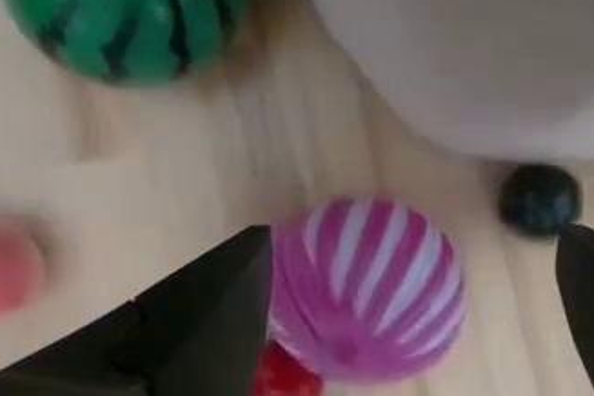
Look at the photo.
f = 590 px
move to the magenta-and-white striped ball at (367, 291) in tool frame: left by 0.5 in; down by 1.1 in; forward by 1.0 in
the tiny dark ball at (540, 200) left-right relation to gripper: right
